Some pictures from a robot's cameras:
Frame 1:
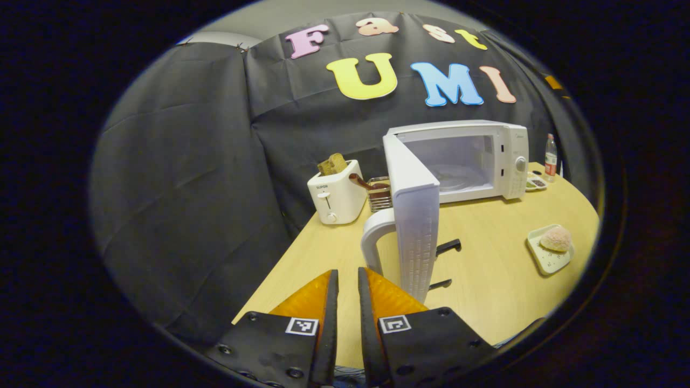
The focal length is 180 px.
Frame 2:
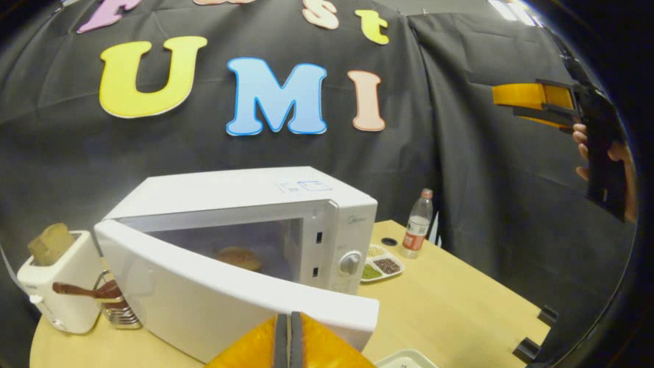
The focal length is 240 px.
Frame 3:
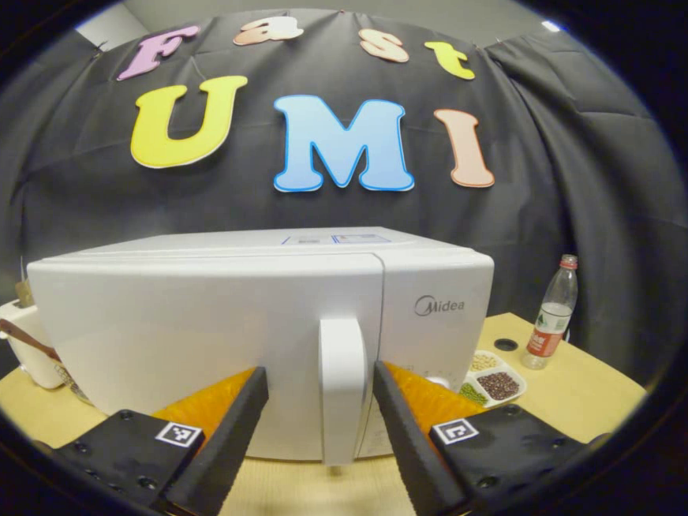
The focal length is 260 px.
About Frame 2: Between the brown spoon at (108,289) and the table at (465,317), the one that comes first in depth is the brown spoon.
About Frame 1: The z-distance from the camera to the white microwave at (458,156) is 46.3 cm.
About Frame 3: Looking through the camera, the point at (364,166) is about 59.9 cm away.
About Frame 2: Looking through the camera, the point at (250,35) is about 65.4 cm away.
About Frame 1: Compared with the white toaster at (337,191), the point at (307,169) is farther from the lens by 37.9 cm.
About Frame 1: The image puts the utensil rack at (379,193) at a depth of 51.3 cm.
